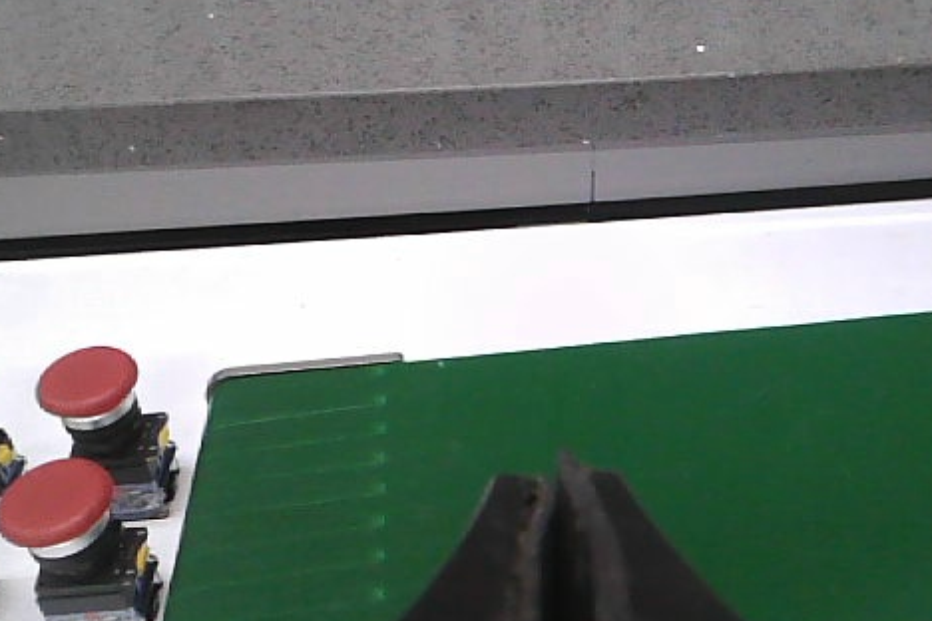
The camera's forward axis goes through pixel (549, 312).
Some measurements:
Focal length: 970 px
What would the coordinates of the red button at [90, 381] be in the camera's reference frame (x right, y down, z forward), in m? (-0.182, 0.027, 0.389)
